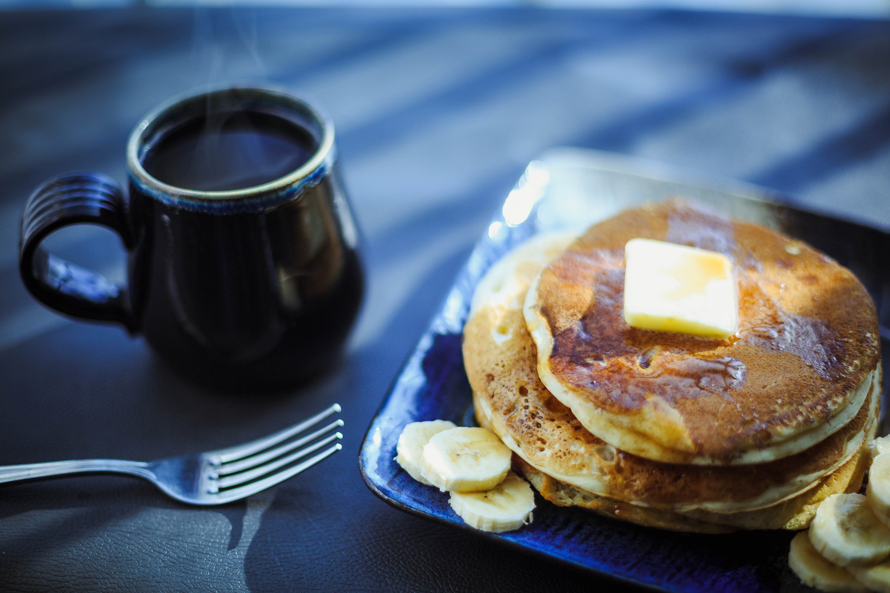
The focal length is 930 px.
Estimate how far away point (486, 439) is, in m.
0.319
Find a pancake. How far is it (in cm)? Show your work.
Pixel: (591, 452)
Opposite edges: (463, 346), (794, 495)
Span in pixels = sqrt((794 - 463)**2 + (495 - 346)**2) = 363 px
Actual span ~ 11.9 cm
Depth = focal length * actual span / span in pixels = 930 * 11.9 / 363 = 30.5 cm
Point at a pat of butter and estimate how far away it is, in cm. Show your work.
Pixel: (679, 289)
Opposite edges: (625, 269), (738, 312)
Span in pixels = sqrt((738 - 625)**2 + (312 - 269)**2) = 121 px
Actual span ~ 4.1 cm
Depth = focal length * actual span / span in pixels = 930 * 4.1 / 121 = 31.5 cm
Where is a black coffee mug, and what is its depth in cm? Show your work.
Pixel: (214, 240)
Opposite edges: (22, 216), (359, 259)
Span in pixels = sqrt((359 - 22)**2 + (259 - 216)**2) = 340 px
Actual span ~ 12.3 cm
Depth = focal length * actual span / span in pixels = 930 * 12.3 / 340 = 33.6 cm
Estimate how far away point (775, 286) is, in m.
0.337
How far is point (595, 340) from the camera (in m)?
0.315
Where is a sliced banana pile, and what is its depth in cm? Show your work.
Pixel: (468, 473)
Opposite edges: (406, 427), (530, 519)
Span in pixels = sqrt((530 - 406)**2 + (519 - 427)**2) = 154 px
Actual span ~ 5.1 cm
Depth = focal length * actual span / span in pixels = 930 * 5.1 / 154 = 30.8 cm
